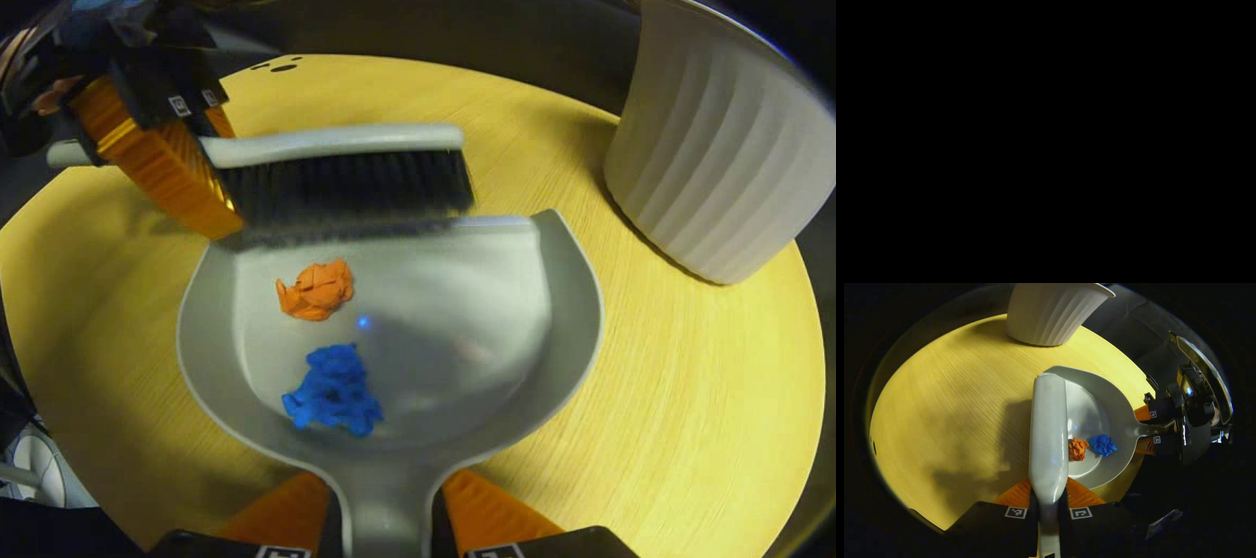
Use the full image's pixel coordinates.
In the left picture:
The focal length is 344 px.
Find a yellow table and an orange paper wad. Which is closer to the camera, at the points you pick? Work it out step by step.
Yellow table: at (661, 433), depth ≈ 12.4 cm
Orange paper wad: at (316, 290), depth ≈ 16.7 cm
Compare the depths: 12.4 < 16.7
Answer: yellow table
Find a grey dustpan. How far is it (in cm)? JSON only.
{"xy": [447, 347], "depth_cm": 15.7}
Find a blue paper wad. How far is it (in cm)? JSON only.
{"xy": [336, 403], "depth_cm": 14.5}
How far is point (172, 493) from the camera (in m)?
0.124
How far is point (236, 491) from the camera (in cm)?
12.7
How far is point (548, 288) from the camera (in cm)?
16.0
